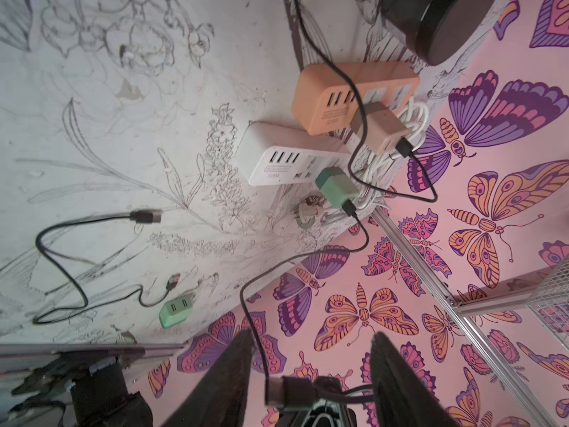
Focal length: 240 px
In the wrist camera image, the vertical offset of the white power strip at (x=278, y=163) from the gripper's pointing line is 1.9 cm up.
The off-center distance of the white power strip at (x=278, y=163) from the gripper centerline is 3.4 cm to the left.
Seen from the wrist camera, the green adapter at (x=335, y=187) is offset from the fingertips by 2.9 cm to the right.
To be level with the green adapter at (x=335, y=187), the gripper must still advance 21.7 cm.
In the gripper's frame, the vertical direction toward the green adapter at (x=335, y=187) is down.
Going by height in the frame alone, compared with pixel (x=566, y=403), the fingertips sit higher.
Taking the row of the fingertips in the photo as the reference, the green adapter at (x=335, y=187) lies above it.
